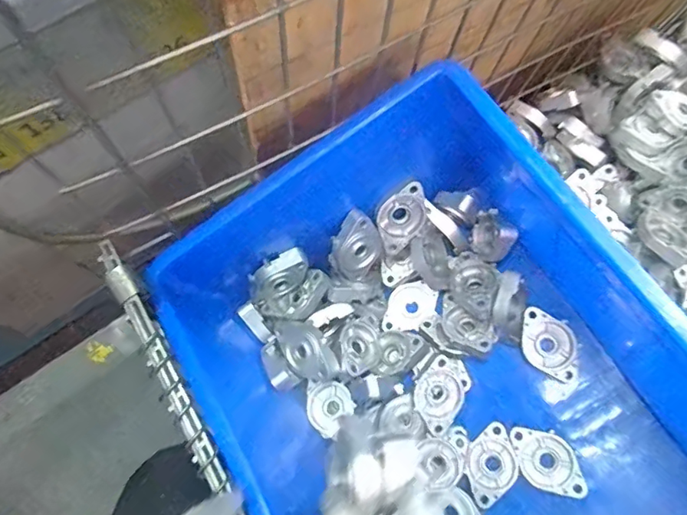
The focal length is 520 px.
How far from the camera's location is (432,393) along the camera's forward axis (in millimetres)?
669

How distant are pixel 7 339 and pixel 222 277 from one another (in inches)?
12.77

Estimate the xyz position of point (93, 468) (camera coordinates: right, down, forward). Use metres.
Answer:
(-0.423, 0.358, 0.884)

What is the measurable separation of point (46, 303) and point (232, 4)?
51.2cm

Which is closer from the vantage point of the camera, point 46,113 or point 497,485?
point 46,113

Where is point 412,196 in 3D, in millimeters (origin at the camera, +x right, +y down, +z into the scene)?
(85, -76, 647)

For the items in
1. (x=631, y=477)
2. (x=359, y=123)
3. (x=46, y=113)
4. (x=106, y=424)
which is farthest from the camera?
(x=106, y=424)

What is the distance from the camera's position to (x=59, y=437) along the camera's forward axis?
0.876 metres

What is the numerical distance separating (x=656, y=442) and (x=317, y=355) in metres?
0.414

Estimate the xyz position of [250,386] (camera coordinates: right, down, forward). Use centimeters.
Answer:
(-11.5, 15.9, 64.4)

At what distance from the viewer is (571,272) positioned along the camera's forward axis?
66.5 centimetres

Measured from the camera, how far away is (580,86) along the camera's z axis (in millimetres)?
846

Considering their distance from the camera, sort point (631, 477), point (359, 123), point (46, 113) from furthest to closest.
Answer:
point (631, 477) > point (359, 123) > point (46, 113)

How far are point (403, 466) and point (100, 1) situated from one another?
16.98 inches

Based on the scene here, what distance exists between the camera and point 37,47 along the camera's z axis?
1.324 feet

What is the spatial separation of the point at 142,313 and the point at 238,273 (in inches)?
6.26

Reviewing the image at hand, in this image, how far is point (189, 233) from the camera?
1.861 ft

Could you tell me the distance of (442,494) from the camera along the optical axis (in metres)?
0.643

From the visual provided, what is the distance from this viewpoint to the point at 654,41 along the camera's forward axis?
78.0 cm

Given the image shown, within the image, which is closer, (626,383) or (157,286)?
(157,286)

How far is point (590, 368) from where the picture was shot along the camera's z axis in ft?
2.202

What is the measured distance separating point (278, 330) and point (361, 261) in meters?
0.142

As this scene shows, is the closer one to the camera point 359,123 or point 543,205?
point 359,123
